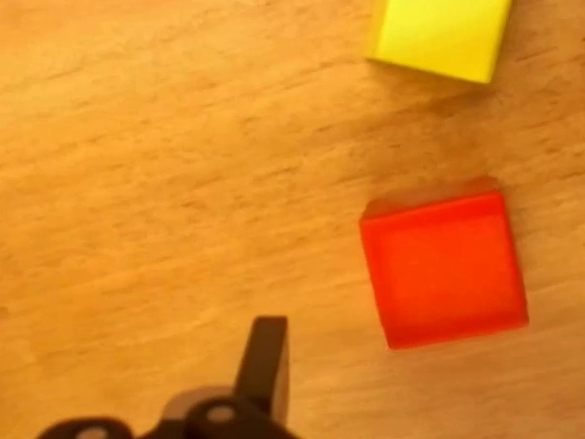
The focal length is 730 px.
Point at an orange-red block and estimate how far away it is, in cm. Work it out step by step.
Location: (439, 245)
Edges: (370, 280), (514, 249)
Apparent size = sqrt((514 - 370)**2 + (280 - 249)**2) = 147 px
Actual size ~ 3.7 cm
Distance = focal length * actual size / apparent size = 730 * 3.7 / 147 = 18.4 cm
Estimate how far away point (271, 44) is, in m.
0.202
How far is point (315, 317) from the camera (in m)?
0.221
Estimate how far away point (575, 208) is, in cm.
20.4
